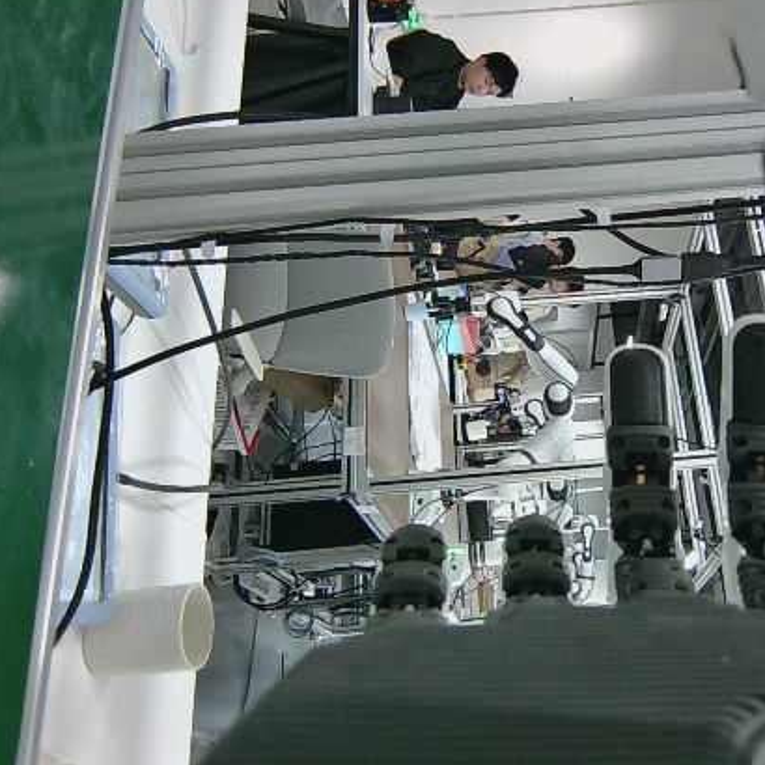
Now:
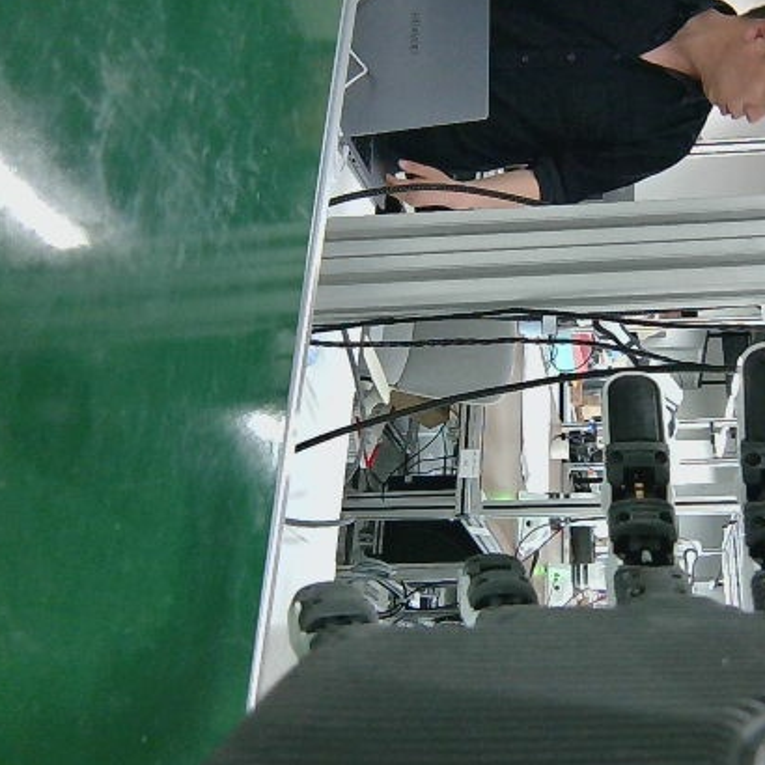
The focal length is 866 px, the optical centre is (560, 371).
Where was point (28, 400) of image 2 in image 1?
out of view
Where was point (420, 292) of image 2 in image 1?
[241, 203]
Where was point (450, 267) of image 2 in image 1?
[271, 178]
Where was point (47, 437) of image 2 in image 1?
out of view
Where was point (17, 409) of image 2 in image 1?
out of view
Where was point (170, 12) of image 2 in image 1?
out of view
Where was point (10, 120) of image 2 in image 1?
out of view
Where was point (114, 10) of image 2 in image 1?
out of view
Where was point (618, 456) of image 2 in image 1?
moved
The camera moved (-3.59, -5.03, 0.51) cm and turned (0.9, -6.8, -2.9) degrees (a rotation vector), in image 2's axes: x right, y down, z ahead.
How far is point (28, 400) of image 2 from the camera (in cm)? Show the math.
Match in image 1: out of view, so can't triangulate
Estimated depth: about 18.3 cm
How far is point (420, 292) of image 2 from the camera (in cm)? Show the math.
Match in image 1: (241, 203)
Lens distortion: small
Without the rotation = (241, 203) rotated by (-0.9, 6.8, 2.9) degrees = (362, 210)
Disparity in y = 210 - 292 = -82 px
Pixels from centre = 210 - 371 = -161 px
Depth = (focal length * move down - pixels from centre * move ahead) / disparity = (866 * (-5.03) - (-161) * 0.51) / (-82) = (-4355.98 - (-82.11)) / (-82) = -4273.87 / (-82) = 52.1 cm
